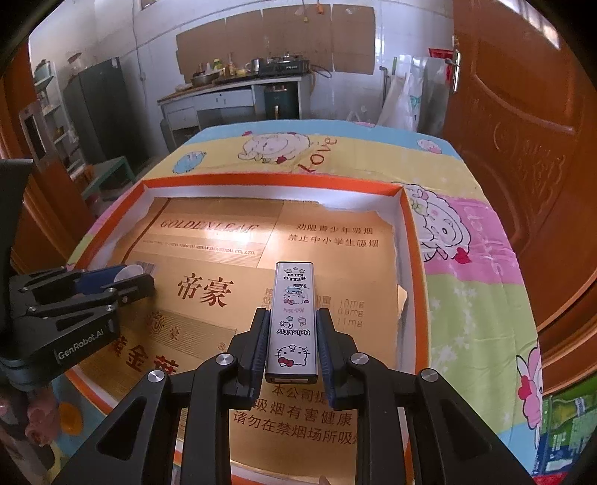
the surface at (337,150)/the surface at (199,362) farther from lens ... The surface at (337,150).
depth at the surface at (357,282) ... 6.3 inches.
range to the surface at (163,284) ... 6.6 inches.
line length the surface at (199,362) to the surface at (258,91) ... 66.7 inches.
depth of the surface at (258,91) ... 51.1 inches.
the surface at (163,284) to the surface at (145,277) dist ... 0.8 inches.
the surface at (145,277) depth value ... 6.0 inches.
